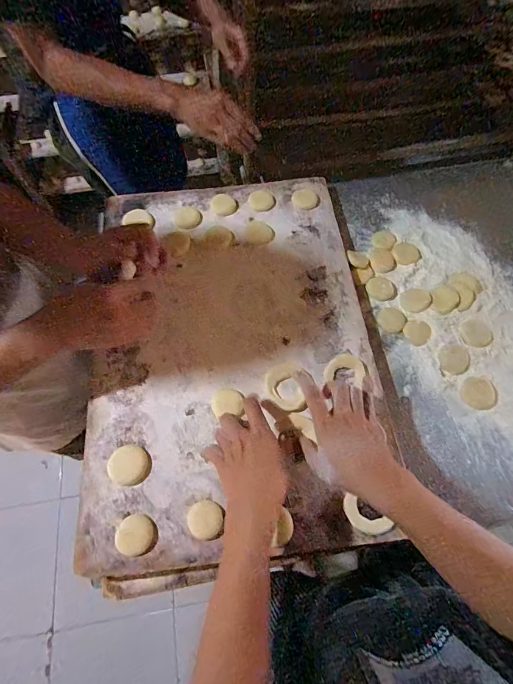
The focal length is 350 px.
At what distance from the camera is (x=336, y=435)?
0.420 m

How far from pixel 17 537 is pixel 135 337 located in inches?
52.73

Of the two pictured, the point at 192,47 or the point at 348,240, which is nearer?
the point at 348,240

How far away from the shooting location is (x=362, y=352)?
54.0 centimetres

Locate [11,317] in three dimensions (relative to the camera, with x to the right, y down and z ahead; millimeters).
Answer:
(-374, -38, 538)

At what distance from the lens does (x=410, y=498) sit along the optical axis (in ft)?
1.264

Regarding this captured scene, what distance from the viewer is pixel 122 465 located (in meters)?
0.471

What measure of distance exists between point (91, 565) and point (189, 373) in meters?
0.260

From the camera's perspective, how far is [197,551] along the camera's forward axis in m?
0.440

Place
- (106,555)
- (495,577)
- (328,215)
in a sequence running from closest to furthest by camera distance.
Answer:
(495,577) < (106,555) < (328,215)

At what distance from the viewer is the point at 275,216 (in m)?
0.644

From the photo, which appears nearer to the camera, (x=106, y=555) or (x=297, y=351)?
(x=106, y=555)

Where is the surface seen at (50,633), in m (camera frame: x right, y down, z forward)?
(-0.694, 0.982, 1.211)

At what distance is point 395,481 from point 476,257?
45.5 cm

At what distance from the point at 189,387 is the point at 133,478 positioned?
138 mm

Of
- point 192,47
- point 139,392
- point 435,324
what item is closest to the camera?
point 139,392

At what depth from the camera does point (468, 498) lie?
48.6 cm

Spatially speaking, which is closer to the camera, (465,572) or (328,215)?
(465,572)

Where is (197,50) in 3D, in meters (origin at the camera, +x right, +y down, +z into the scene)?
(-0.204, -0.997, 1.188)

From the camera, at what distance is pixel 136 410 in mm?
505

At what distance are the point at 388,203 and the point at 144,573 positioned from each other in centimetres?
73.0

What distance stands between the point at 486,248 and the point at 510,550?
515mm

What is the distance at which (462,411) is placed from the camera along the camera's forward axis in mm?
540
